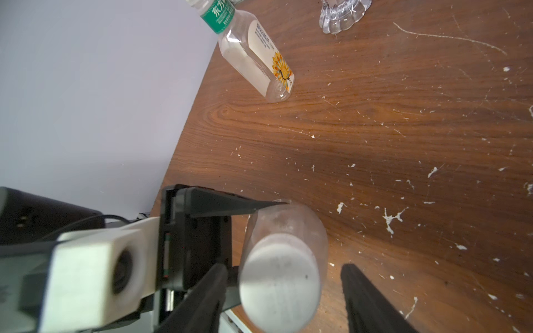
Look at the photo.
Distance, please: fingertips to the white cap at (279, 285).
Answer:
0.010 m.
